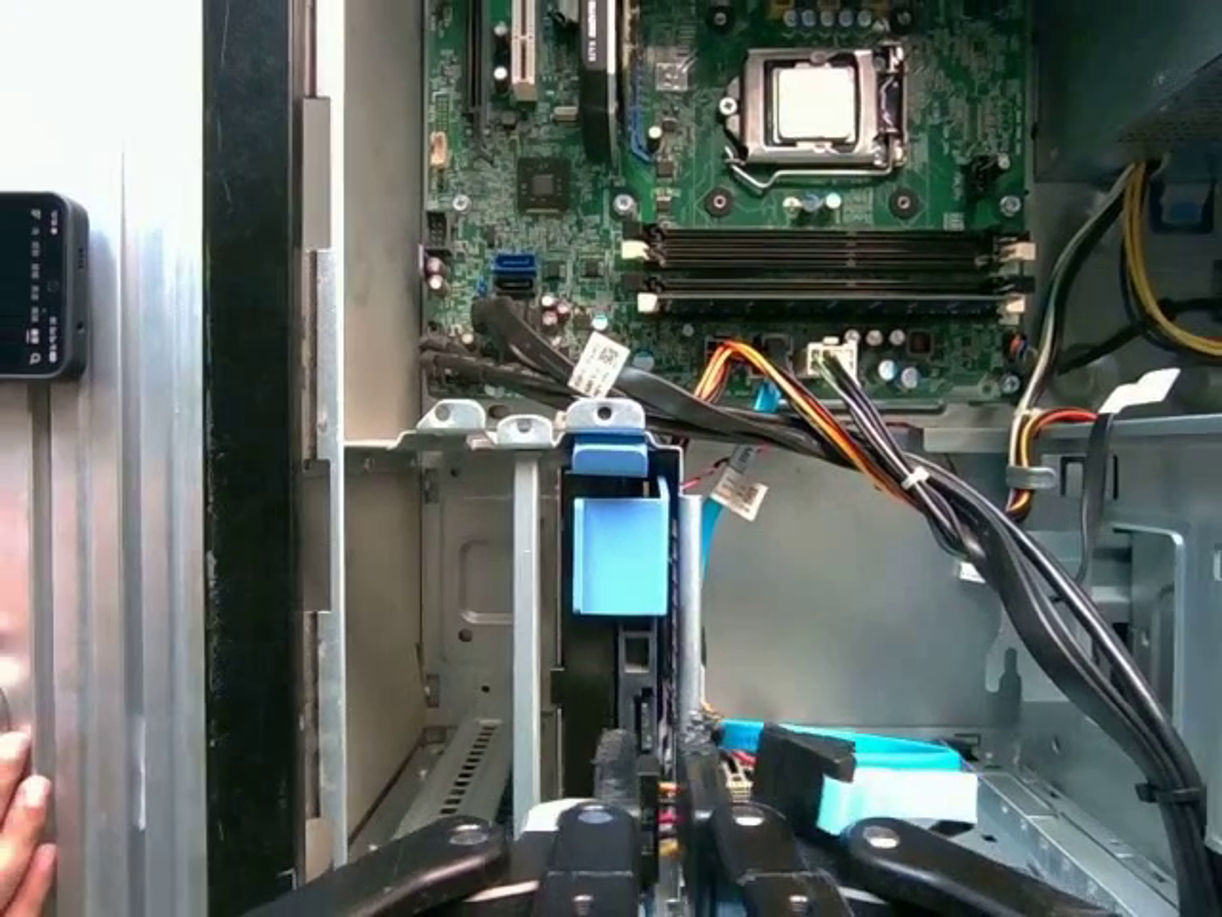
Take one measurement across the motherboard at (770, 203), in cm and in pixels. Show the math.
Actual size ~ 24.1 cm
Endpoints: (428, 203), (1026, 203)
Size in pixels = 1026 - 428 = 598 px
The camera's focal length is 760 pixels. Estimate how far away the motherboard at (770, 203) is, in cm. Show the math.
Distance = focal length * actual size / size in pixels = 760 * 24.1 / 598 = 30.6 cm
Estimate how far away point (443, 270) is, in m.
0.30
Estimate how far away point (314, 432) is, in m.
0.16
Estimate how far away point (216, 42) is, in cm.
14.9
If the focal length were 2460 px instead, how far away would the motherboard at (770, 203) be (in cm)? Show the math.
Distance = focal length * actual size / size in pixels = 2460 * 24.1 / 598 = 99.1 cm
